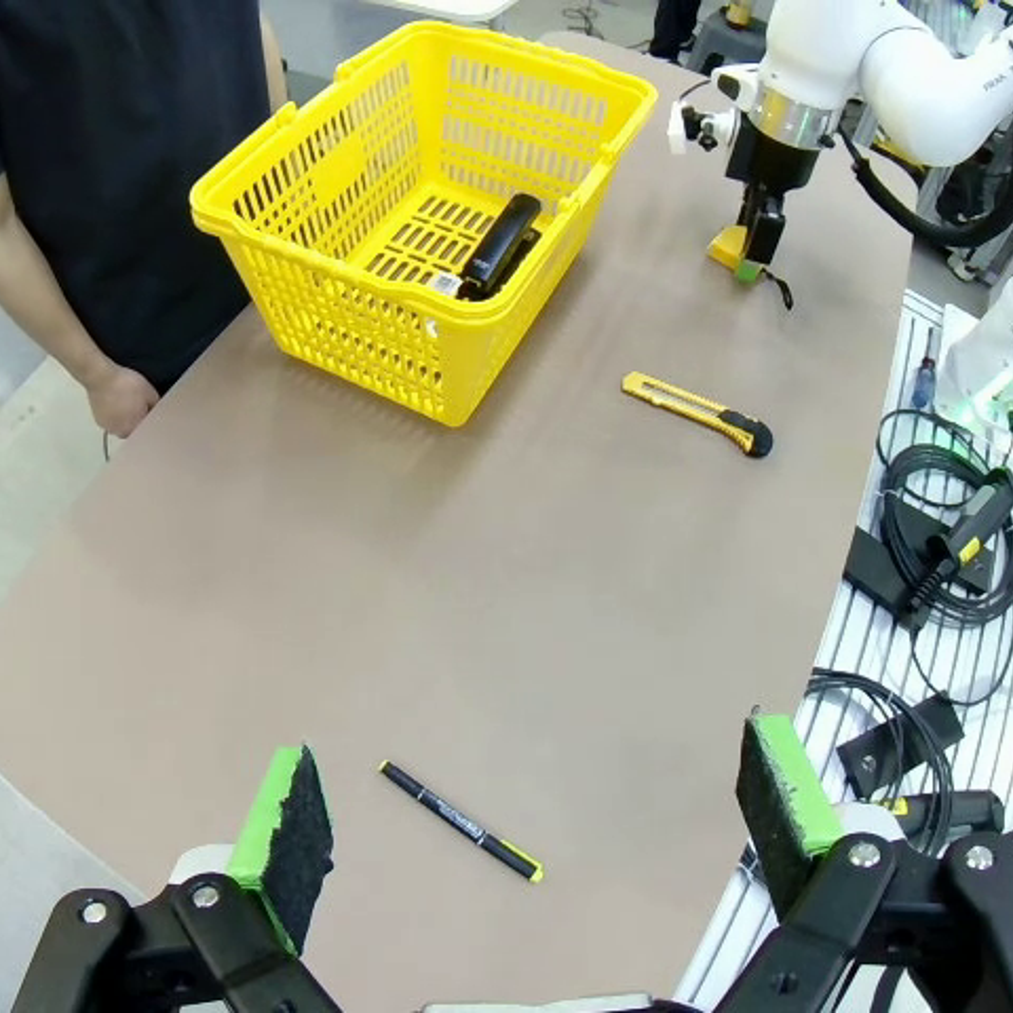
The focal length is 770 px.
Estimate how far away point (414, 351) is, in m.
0.539
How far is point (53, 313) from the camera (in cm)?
68.5
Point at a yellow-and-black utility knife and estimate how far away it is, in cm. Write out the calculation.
Pixel: (731, 423)
Opposite edges: (628, 373), (771, 446)
Apparent span = √((771 - 628)² + (446 - 373)²) = 161 px
Real span ≈ 14.4 cm
Depth = focal length · real span / apparent span = 770 · 14.4 / 161 = 68.9 cm
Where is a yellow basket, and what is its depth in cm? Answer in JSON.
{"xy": [366, 190], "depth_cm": 68.5}
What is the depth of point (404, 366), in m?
0.568
